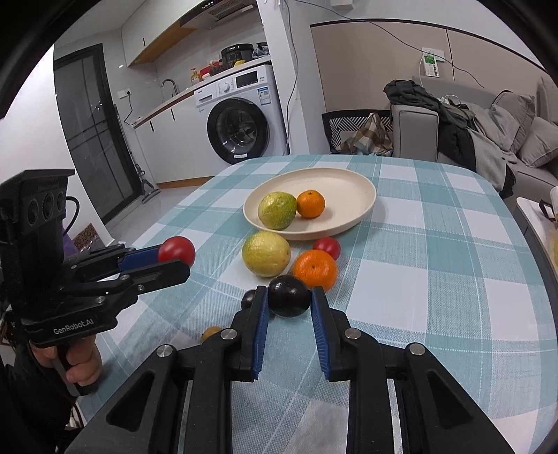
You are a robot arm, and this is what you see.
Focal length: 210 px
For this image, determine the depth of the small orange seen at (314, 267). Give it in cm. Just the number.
18.7
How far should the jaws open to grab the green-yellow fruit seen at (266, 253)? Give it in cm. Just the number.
4.8
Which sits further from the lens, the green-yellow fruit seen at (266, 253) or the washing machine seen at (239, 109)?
washing machine
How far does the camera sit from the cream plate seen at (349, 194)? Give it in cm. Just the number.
32.7
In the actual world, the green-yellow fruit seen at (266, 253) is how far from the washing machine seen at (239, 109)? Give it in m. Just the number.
1.254
